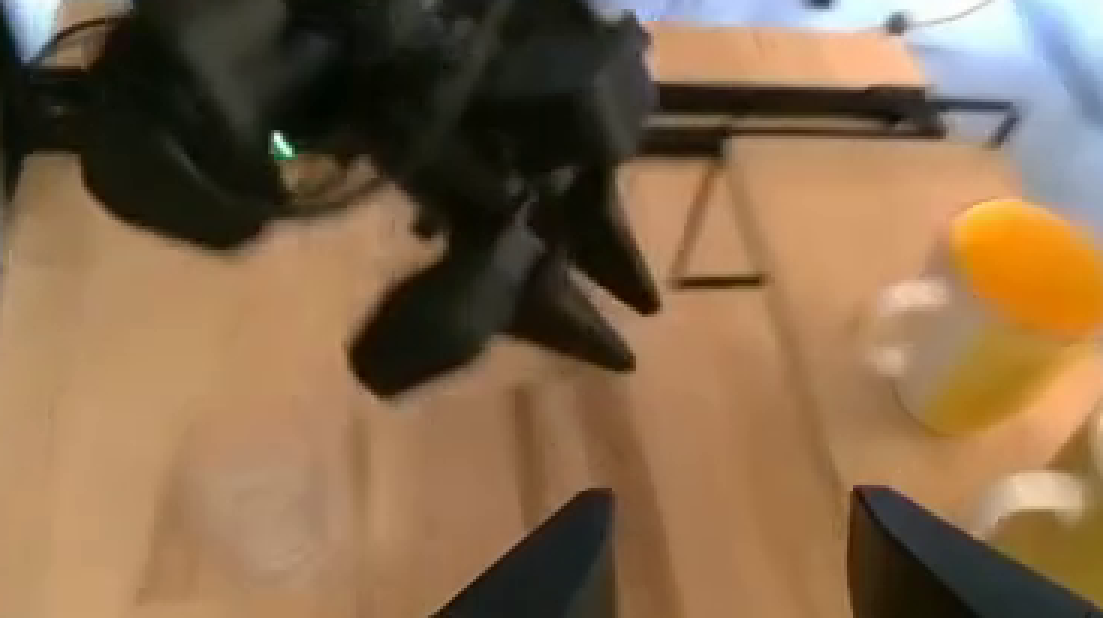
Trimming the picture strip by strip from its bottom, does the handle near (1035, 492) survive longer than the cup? no
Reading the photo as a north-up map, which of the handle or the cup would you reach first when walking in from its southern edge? the handle
